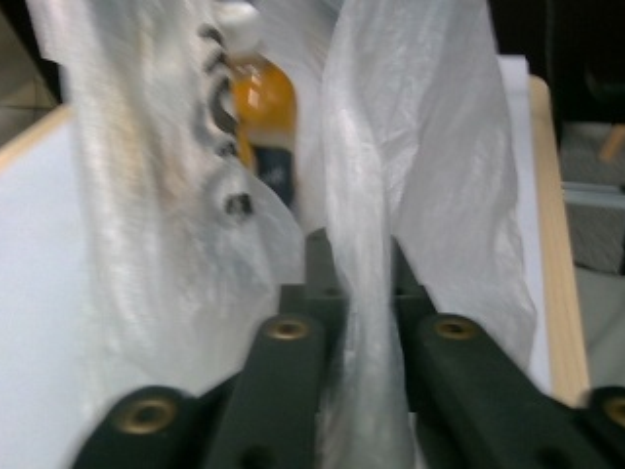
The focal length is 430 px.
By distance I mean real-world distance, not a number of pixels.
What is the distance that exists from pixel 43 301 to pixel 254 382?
1.012ft

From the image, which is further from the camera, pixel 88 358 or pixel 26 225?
pixel 26 225

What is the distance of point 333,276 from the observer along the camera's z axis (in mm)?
89

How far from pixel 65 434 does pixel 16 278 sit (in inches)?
5.74

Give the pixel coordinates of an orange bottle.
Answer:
(266, 106)

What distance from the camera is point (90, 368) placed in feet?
0.857

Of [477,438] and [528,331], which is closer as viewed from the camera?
[477,438]

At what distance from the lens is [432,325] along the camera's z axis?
0.071 m

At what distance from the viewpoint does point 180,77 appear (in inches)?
5.64

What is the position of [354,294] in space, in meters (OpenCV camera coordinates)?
(0.008, 0.012, 0.084)

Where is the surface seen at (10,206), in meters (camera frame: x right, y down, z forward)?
(-0.278, -0.026, 0.384)

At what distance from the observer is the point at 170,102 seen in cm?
14.3

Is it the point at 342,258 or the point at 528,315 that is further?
the point at 528,315

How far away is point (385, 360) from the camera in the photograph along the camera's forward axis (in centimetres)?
7.5

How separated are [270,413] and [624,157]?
1683 mm

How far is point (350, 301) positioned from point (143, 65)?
11.2cm

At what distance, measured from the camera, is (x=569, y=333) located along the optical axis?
26.4 centimetres

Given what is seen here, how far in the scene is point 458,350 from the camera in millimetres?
64

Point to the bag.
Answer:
[424,184]
